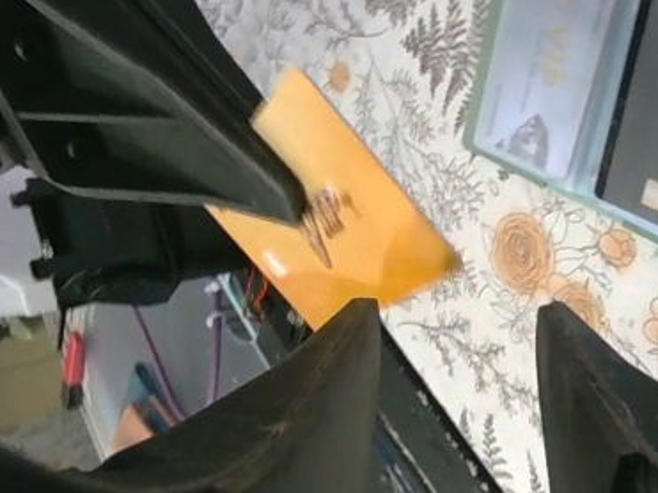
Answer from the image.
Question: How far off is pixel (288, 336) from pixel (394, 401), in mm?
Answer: 112

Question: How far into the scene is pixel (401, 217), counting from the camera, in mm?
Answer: 161

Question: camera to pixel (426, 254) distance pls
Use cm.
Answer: 16.3

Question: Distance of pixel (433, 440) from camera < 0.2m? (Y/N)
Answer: N.

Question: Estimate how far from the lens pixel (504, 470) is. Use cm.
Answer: 39.6

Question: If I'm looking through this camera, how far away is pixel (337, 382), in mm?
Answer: 102

